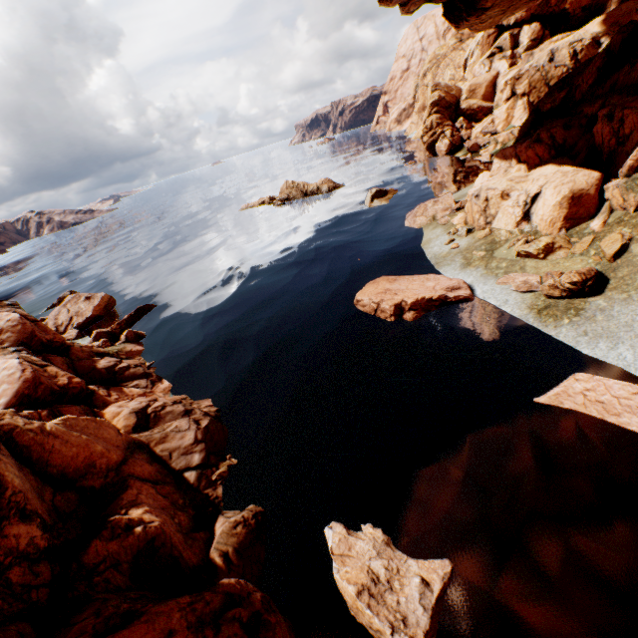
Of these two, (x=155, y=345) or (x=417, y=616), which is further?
(x=155, y=345)

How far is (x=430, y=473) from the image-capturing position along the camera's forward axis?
822 centimetres

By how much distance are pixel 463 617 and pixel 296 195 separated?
45.9 meters

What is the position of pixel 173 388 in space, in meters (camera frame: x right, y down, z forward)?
(-6.65, 3.18, 14.63)

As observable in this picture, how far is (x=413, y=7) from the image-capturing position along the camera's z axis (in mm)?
19172

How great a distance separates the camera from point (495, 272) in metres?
14.4

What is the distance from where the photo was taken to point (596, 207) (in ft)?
41.9

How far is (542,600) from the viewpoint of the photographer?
19.0 ft

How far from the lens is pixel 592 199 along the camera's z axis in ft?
41.4

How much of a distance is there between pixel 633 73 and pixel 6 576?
2385 centimetres

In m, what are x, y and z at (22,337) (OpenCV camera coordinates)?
(-11.66, 0.73, 12.55)

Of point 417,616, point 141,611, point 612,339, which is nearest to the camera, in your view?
point 141,611

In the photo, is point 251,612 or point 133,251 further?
point 133,251

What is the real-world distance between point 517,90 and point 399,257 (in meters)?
32.5

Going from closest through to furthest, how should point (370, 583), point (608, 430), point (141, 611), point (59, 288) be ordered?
point (141, 611) → point (370, 583) → point (608, 430) → point (59, 288)

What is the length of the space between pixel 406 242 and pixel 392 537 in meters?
17.8

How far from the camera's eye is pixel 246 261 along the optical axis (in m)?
27.6

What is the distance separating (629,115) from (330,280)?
1438 centimetres

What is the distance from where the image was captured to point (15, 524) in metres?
5.04

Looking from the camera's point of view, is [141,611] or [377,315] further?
[377,315]

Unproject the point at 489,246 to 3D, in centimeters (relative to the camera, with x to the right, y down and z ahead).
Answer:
(853, -361, 1591)

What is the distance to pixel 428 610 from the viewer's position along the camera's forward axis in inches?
229

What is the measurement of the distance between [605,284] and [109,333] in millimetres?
23996
